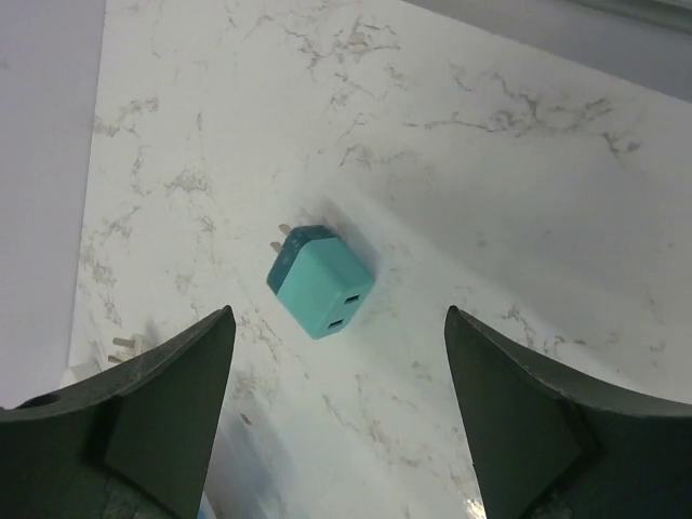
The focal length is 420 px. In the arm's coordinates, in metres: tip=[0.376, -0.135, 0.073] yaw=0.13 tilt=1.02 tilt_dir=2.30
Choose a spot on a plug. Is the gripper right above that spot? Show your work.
Plug: pixel (320, 279)
Going straight down, the gripper lands at: (427, 297)
Error right in the image: about -0.041 m
Error up in the image: about 0.007 m
Image right, in the arm's axes = (cos(yaw), sin(yaw)) = (cos(0.13), sin(0.13)) = (0.992, 0.130)
Image up, in the arm's axes = (-sin(yaw), cos(yaw)) = (-0.130, 0.992)
Move = error right * image right + error up * image up = -0.041 * (0.992, 0.130) + 0.007 * (-0.130, 0.992) = (-0.042, 0.002) m
Goal = tip + move = (0.376, -0.135) + (-0.042, 0.002) = (0.334, -0.133) m
Distance to move = sqrt((-0.042)^2 + 0.002^2) = 0.042 m
Lined up (within 0.02 m)? 0.042 >= 0.02, so no
